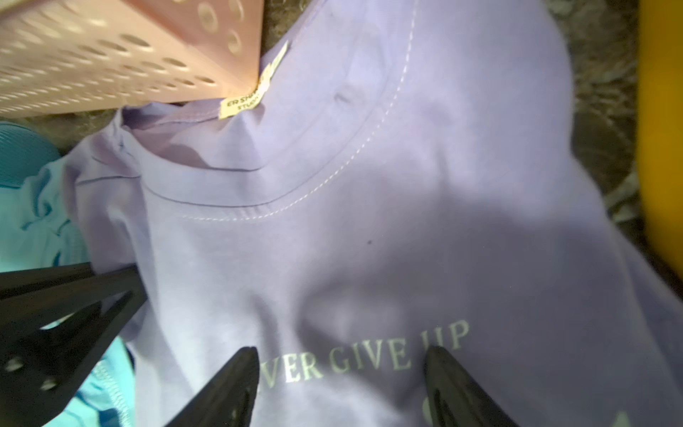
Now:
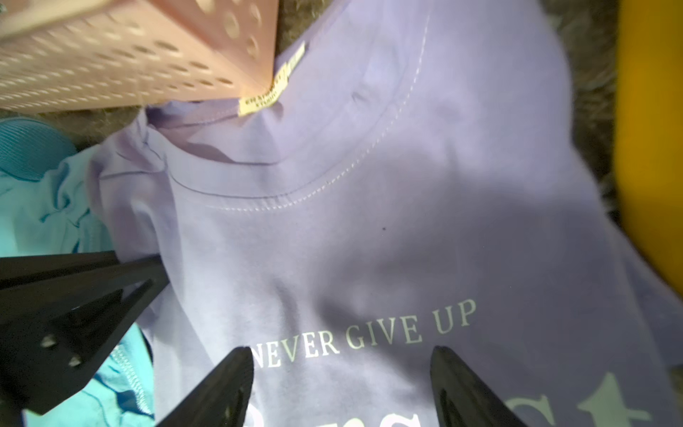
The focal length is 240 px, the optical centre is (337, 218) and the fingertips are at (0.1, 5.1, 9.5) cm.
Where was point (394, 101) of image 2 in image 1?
[380, 103]
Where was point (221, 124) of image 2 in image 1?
[199, 127]
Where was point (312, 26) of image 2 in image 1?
[298, 20]
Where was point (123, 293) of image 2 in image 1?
[102, 306]
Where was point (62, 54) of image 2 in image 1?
[27, 51]
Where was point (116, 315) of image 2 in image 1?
[96, 330]
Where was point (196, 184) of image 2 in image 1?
[169, 191]
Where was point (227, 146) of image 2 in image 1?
[205, 151]
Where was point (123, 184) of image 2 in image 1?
[99, 191]
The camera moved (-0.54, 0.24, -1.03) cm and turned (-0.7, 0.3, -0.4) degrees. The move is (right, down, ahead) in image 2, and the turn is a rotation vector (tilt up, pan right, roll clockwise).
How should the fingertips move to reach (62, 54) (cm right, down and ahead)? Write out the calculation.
Match in image 1: (27, 51)
Lens distortion: small
With the camera's turn undone = (27, 51) rotated by (0.7, -0.3, 0.4) degrees = (22, 43)
Shift in x = 22 - 62 = -40 px
Pixels from centre = 22 - 337 = -315 px
Depth = (focal length × move right - pixels from centre × move ahead) / shift = (240 × (-0.54) - (-315) × (-1.03)) / (-40) = (-129.6 - 324.45) / (-40) = -454.05 / (-40) = 11.4 cm
Right of the camera ≈ -13.1 cm
Down from the camera ≈ -7.3 cm
Offset = (right, down, depth) - fingertips = (-13.1, -7.3, 11.4) - (0.1, 5.1, 9.5) = (-13.2, -12.4, 1.9) cm
Between the fingers? no
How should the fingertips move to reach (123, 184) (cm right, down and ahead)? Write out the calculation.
Match in image 1: (99, 191)
Lens distortion: small
With the camera's turn undone = (99, 191) rotated by (0.7, -0.3, 0.4) degrees = (96, 186)
Shift in x = 96 - 123 = -27 px
Pixels from centre = 96 - 337 = -241 px
Depth = (focal length × move right - pixels from centre × move ahead) / shift = (240 × (-0.54) - (-241) × (-1.03)) / (-27) = (-129.6 - 248.23) / (-27) = -377.83 / (-27) = 14.0 cm
Right of the camera ≈ -12.6 cm
Down from the camera ≈ -1.8 cm
Offset = (right, down, depth) - fingertips = (-12.6, -1.8, 14.0) - (0.1, 5.1, 9.5) = (-12.7, -6.9, 4.5) cm
Between the fingers? no
